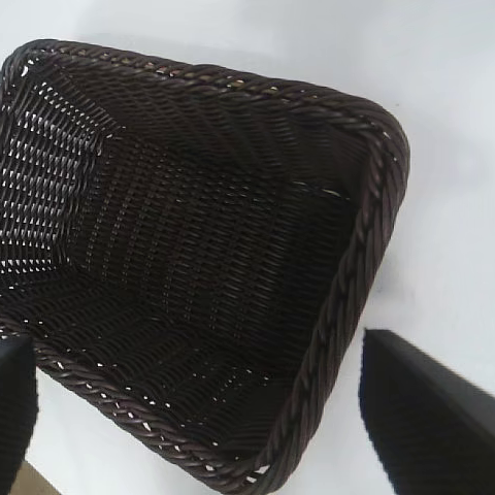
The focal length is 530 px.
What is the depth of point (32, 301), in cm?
35.8
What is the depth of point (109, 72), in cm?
32.3
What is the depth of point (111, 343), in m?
0.313
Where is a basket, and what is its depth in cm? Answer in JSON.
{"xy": [339, 309], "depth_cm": 21.3}
